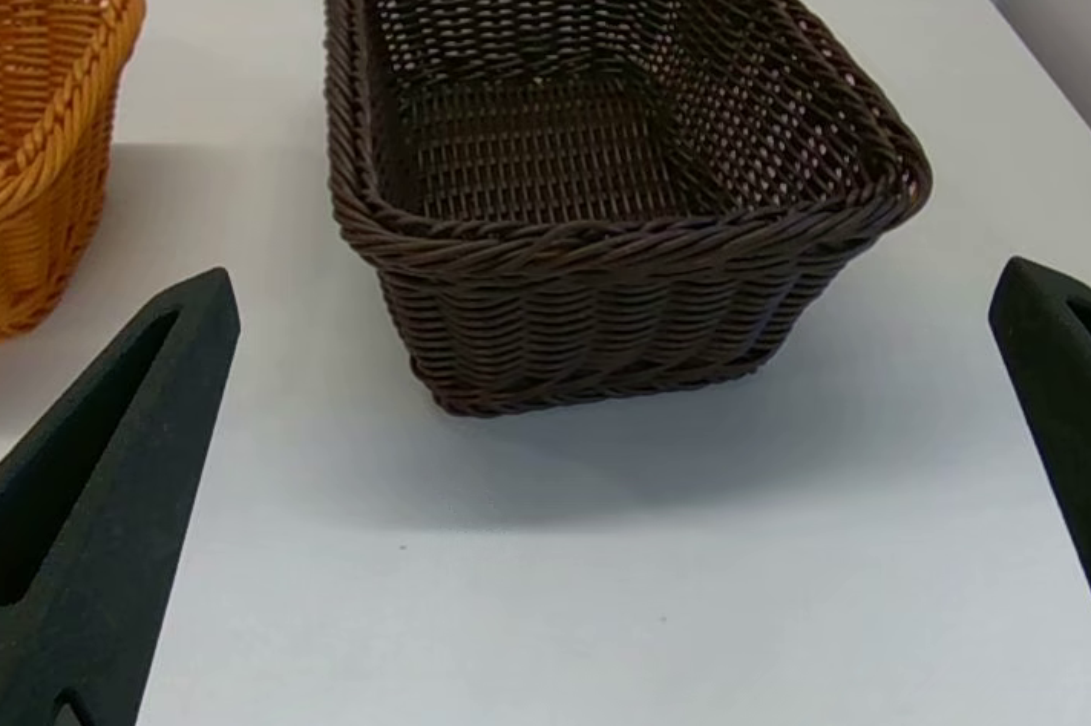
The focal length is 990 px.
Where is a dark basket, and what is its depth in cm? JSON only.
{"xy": [624, 156], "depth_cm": 48.6}
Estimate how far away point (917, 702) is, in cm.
27.5
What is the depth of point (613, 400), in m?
0.368
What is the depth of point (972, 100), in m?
0.542
